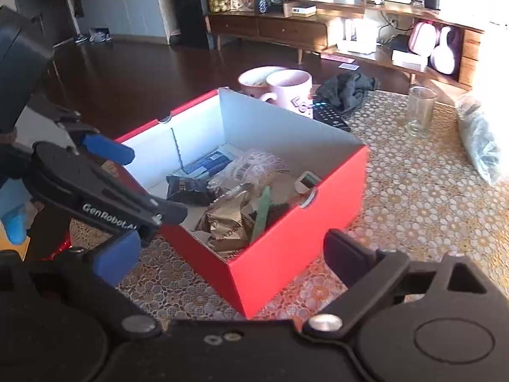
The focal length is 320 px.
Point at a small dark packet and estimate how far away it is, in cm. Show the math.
Location: (187, 191)
Edge pixels: (168, 188), (214, 194)
Size in the image = sqrt((214 - 168)^2 + (194 - 188)^2) = 46 px
Real size ≈ 6.7 cm
Distance from the camera = focal length * real size / size in the image = 320 * 6.7 / 46 = 46.6 cm
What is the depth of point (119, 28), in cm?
374.0
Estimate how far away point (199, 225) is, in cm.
37.3
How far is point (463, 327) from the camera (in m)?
0.05
